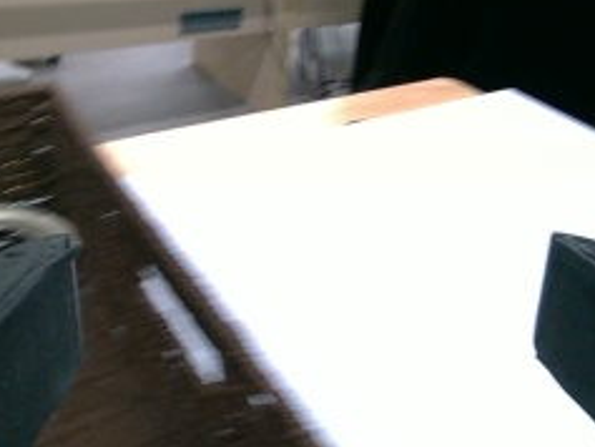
From the camera, how far is pixel [315, 355]? Report lengths in inches. Reply in plain English.
Answer: The camera is separated from pixel [315, 355] by 13.5in.
Between pixel [470, 91] and pixel [232, 352], which is further from where the shot was taken? Reply in plain English.
Answer: Depth comparison of pixel [232, 352] and pixel [470, 91]: the farther is pixel [470, 91].
Need the farther of pixel [478, 1] and pixel [254, 219] from the camera. Reply in plain English.
Answer: From the camera's viewpoint, the farther of pixel [478, 1] and pixel [254, 219] is pixel [478, 1].
Find the distance between pixel [551, 425] and pixel [470, 91]. Report lengths in inches. Reply in plain English.
Answer: The distance separating pixel [551, 425] and pixel [470, 91] is roughly 22.0in.
Compute the depth of pixel [551, 425] in camera coordinates. Report lengths in inches. Reply in plain English.
Answer: Measured from the camera, pixel [551, 425] is 13.0in away.
